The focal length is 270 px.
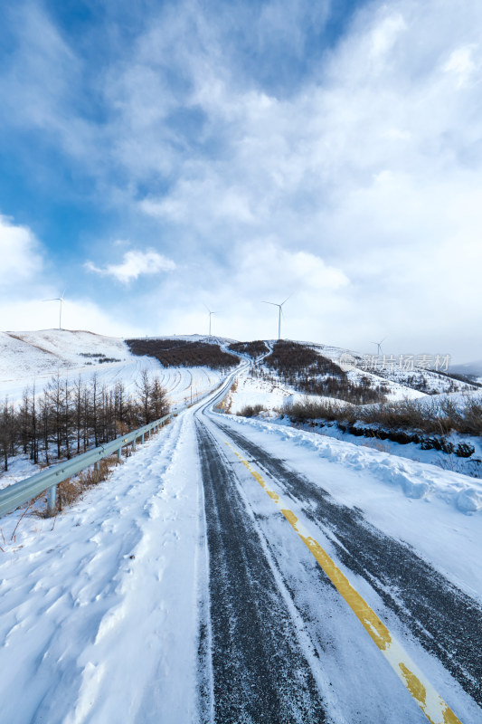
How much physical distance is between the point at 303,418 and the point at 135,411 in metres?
22.6

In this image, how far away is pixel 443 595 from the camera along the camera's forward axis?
2.33m

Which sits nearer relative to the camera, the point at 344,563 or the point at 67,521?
the point at 344,563

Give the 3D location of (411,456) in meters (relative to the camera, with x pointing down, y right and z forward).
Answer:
(2.60, 4.67, 7.31)

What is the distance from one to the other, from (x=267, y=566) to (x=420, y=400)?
9.70 meters

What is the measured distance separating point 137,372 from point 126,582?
256ft

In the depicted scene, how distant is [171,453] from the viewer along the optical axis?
8.48 metres

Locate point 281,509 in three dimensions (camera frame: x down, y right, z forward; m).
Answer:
(2.30, 0.64, 4.16)

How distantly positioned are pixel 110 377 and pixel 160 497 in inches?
2740

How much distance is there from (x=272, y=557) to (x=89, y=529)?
2677 millimetres

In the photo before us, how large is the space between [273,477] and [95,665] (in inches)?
169

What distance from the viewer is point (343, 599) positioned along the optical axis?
91.0 inches

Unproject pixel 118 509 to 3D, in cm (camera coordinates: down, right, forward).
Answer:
(244, -203, 439)

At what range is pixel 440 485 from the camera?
4.41 m

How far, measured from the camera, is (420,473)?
506 cm

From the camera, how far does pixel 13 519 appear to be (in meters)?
4.48

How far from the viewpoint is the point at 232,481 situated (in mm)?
5617

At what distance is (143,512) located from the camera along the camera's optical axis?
4.21 metres

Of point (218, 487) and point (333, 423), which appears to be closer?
point (218, 487)

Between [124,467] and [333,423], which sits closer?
[124,467]

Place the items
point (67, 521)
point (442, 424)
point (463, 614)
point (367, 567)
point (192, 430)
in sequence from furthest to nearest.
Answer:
1. point (192, 430)
2. point (442, 424)
3. point (67, 521)
4. point (367, 567)
5. point (463, 614)

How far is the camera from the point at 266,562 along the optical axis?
292 centimetres

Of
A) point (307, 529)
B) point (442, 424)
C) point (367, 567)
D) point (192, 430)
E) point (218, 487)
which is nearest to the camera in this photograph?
point (367, 567)
